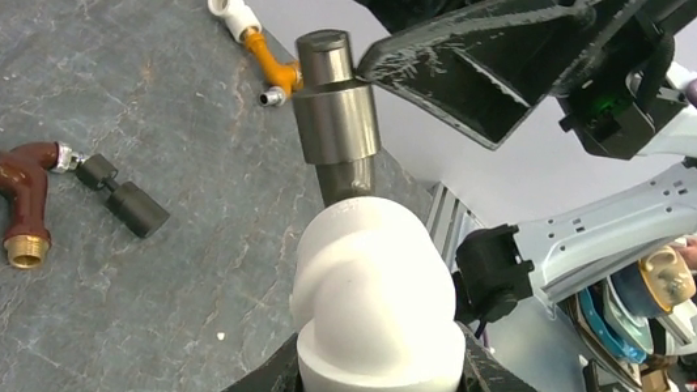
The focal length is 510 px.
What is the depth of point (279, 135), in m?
0.624
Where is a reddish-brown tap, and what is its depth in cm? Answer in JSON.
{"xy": [13, 173], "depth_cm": 34.5}
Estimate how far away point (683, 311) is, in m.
1.398
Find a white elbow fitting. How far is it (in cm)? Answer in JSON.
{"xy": [379, 336], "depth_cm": 9.6}
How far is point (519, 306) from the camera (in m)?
0.833
